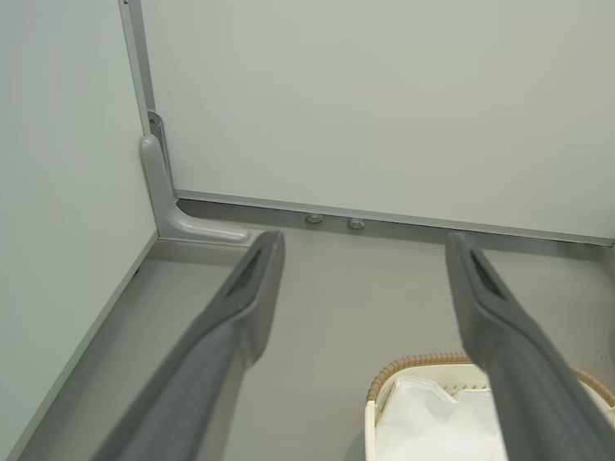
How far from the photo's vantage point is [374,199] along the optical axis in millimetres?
786

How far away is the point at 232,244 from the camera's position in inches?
28.33

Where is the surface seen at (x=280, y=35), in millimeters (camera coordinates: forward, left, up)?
(624, 41, 304)

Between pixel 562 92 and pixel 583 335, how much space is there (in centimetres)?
42.7

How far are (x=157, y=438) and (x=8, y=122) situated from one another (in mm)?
413

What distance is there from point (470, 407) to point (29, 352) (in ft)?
1.64

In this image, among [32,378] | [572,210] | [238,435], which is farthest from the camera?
[572,210]

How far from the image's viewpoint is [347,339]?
2.143ft

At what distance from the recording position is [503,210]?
77.0 centimetres

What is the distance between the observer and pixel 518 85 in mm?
625

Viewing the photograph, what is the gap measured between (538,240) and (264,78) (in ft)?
2.29

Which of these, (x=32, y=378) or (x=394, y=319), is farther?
(x=394, y=319)

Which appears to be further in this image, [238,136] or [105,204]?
[238,136]

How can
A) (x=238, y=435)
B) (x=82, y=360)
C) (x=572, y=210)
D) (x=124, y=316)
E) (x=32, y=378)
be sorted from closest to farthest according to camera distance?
(x=32, y=378)
(x=238, y=435)
(x=82, y=360)
(x=124, y=316)
(x=572, y=210)

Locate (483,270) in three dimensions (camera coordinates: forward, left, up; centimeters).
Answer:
(8.8, -4.0, -0.9)

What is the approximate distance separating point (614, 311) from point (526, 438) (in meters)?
0.87

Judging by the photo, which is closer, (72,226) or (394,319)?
(72,226)

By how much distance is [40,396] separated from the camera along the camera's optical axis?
46.3 centimetres

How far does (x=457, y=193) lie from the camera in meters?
0.76

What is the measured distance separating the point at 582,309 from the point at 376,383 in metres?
0.54

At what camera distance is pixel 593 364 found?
619 mm

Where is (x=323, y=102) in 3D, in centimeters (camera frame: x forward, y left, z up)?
(68.1, -2.8, 21.8)

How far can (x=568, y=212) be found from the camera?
75.7 cm
